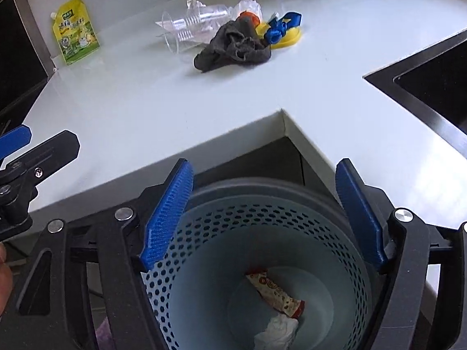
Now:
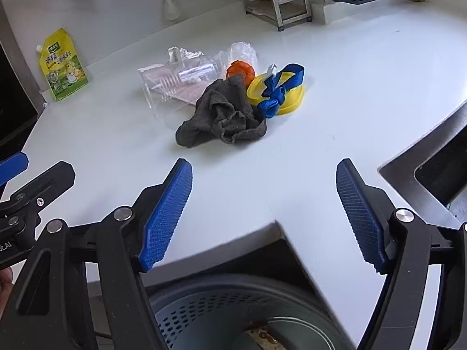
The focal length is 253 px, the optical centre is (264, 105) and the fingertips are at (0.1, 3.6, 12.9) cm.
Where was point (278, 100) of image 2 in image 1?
[280, 31]
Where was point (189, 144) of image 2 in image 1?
[205, 68]
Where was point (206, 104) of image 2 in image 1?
[221, 34]
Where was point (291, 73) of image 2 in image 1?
[291, 18]
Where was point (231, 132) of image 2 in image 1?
[242, 52]
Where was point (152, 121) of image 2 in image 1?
[169, 60]
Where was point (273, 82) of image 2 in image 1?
[276, 22]
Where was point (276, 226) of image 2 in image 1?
[282, 117]
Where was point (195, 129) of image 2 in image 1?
[212, 52]
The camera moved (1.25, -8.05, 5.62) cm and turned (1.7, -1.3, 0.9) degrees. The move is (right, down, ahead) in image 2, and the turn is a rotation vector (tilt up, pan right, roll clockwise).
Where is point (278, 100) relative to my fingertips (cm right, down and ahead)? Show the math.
Same point in image 1: (280, 31)
Lens distortion: small
Corrected for the turn = (280, 31) rotated by (-1.7, 1.3, -0.9) degrees = (285, 39)
Shift in y = 39 − 100 = -61 px
Pixels from centre = 39 − 105 = -66 px
Depth = (focal length × move down − pixels from centre × move ahead) / shift = (253 × (-8.05) − (-66) × 5.62) / (-61) = (-2036.65 − (-370.92)) / (-61) = -1665.73 / (-61) = 27.3 cm
Right of the camera = (x − centre x) × depth / focal length = (278 − 264) × 27.3 / 253 = 1.5 cm
Down from the camera = (y − centre y) × depth / focal length = (100 − 105) × 27.3 / 253 = -0.5 cm
From the fingertips = (right, down, depth) − fingertips = (1.5, -0.5, 27.3) − (0.1, 3.6, 12.9) = (1.4, -4.1, 14.4) cm
Would the fingertips close on that exact spot? no
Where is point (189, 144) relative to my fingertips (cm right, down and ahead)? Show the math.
Same point in image 1: (205, 68)
Lens distortion: small
Corrected for the turn = (205, 68) rotated by (-1.7, 1.3, -0.9) degrees = (211, 77)
Shift in y = 77 − 144 = -67 px
Pixels from centre = 77 − 105 = -28 px
Depth = (focal length × move down − pixels from centre × move ahead) / shift = (253 × (-8.05) − (-28) × 5.62) / (-67) = (-2036.65 − (-157.36)) / (-67) = -1879.29 / (-67) = 28.0 cm
Right of the camera ≈ -8.6 cm
Down from the camera ≈ 4.5 cm
From the fingertips = (right, down, depth) − fingertips = (-8.6, 4.5, 28.0) − (0.1, 3.6, 12.9) = (-8.7, 0.9, 15.1) cm
Would the fingertips close on that exact spot? no
